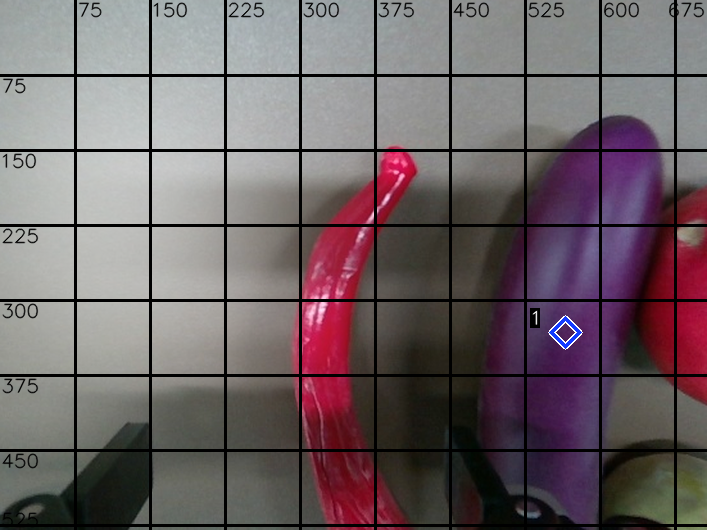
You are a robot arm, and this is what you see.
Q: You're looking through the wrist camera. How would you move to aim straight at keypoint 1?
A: right by 7.5 centimetres, then up by 4.1 centimetres
